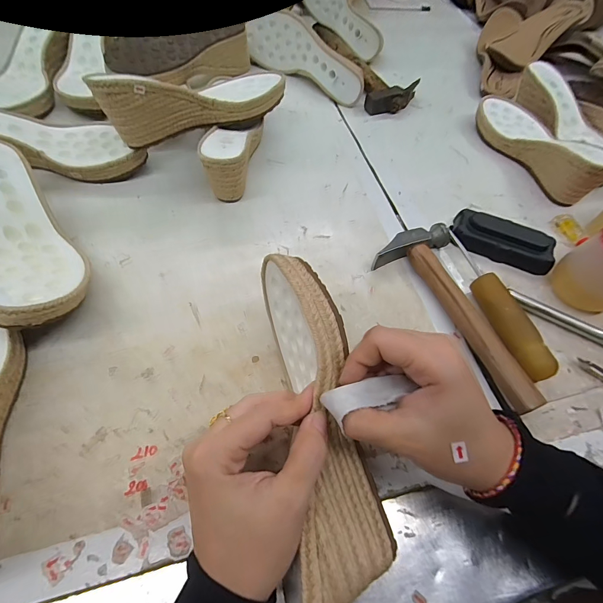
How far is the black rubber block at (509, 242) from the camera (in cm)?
37.3
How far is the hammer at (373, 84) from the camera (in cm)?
58.8
